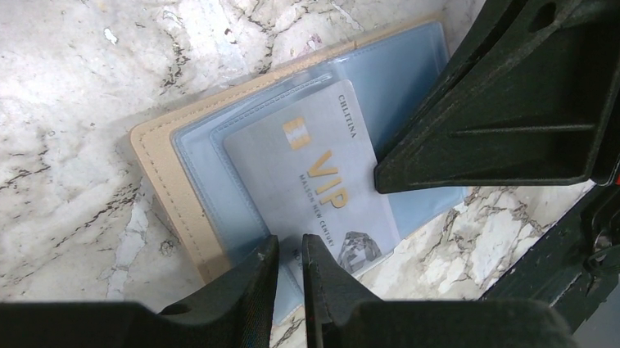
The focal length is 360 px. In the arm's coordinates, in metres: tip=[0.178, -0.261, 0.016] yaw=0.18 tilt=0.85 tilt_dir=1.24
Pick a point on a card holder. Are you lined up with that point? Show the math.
Card holder: at (161, 160)
Going straight down, the gripper lands at: (288, 240)
Gap right in the image ≈ -0.048 m
Gap up in the image ≈ 0.035 m
Image right, in the arm's axes = (cos(yaw), sin(yaw)) = (cos(0.18), sin(0.18)) = (0.984, 0.179)
Image up, in the arm's axes = (-sin(yaw), cos(yaw)) = (-0.179, 0.984)
Move = gap right × image right + gap up × image up = -0.048 × (0.984, 0.179) + 0.035 × (-0.179, 0.984) = (-0.053, 0.026) m
New position = tip + move = (0.178, -0.261) + (-0.053, 0.026) = (0.125, -0.235) m
Distance to move = √((-0.053)² + 0.026²) = 0.059 m
Lined up (within 0.02 m)? 0.059 ≥ 0.02, so no
